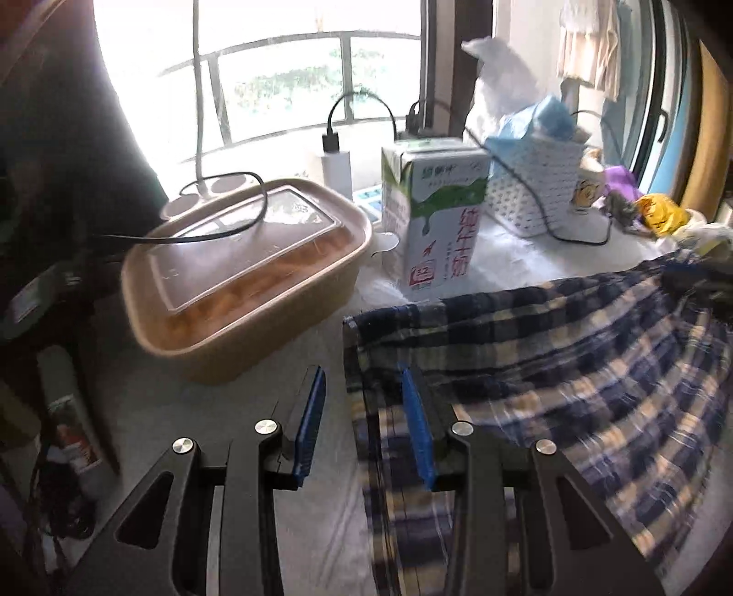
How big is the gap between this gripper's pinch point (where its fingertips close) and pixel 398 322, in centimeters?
3.5

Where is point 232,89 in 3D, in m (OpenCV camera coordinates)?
(-0.743, -1.219, 1.114)

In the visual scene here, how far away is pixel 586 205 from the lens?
0.272 m

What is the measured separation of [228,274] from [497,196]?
0.271m

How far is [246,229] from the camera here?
0.168 meters

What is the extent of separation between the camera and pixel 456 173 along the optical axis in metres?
0.156

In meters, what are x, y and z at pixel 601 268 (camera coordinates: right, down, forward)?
(0.271, -0.041, 0.235)

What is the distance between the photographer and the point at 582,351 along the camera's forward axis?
0.495ft

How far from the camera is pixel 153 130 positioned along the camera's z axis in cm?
104.7

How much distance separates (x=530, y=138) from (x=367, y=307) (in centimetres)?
21.4

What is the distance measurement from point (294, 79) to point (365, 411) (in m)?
1.798

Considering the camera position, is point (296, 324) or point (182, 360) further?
point (296, 324)

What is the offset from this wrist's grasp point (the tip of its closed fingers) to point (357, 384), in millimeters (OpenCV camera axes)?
(-3, 8, 15)

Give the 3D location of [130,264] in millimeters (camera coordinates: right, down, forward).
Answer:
(-155, -27, 138)

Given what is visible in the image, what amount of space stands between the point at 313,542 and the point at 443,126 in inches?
16.66

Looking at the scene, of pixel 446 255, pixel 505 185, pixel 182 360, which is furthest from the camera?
pixel 505 185

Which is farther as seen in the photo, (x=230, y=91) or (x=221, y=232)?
(x=230, y=91)

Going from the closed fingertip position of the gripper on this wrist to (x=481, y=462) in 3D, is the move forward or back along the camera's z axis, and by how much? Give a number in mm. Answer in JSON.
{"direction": "back", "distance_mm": 69}

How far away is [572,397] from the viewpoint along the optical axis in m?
0.133

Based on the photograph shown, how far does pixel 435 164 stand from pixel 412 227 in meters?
0.043

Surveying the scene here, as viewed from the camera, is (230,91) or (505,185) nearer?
(505,185)

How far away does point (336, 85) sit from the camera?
1347 millimetres

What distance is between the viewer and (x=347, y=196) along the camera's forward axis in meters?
0.242

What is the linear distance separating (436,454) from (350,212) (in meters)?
0.163

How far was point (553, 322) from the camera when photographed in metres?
0.162

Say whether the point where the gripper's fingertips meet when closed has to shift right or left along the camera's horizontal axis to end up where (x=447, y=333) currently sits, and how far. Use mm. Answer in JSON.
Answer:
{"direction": "right", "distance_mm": 47}

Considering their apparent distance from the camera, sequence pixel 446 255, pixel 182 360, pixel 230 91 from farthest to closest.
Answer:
pixel 230 91 > pixel 446 255 > pixel 182 360
